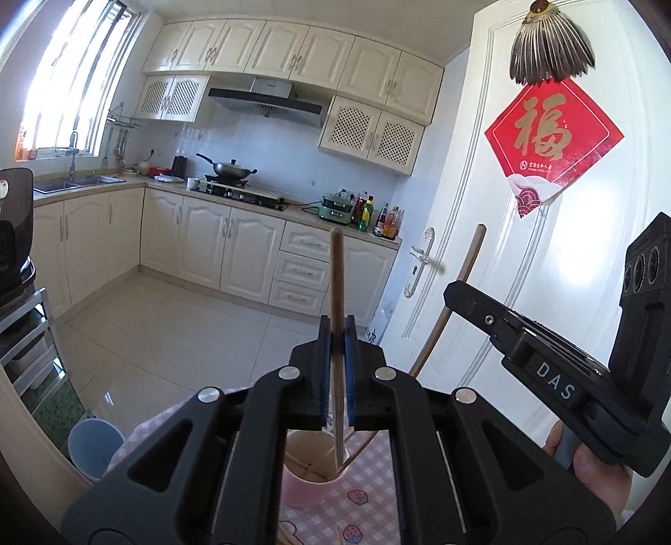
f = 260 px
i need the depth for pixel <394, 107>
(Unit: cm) Roughly 165.6 centimeters from the viewpoint.
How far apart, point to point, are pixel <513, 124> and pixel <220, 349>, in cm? Approximately 168.6 centimeters.
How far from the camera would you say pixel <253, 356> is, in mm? 1404 millimeters or so.
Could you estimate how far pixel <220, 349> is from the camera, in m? Approximately 1.355 meters.
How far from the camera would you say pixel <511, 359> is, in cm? 8.3 centimeters, roughly.
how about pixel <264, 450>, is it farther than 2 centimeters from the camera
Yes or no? Yes.
